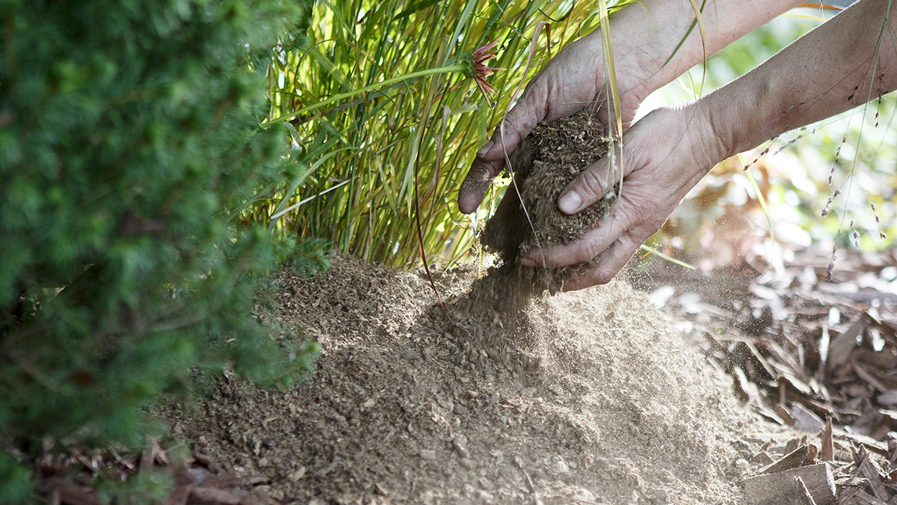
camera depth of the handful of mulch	26 inches
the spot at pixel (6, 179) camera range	13 inches
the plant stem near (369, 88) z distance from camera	22 inches
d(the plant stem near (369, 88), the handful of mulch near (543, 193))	8 inches
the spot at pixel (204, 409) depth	21 inches
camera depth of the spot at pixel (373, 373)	23 inches
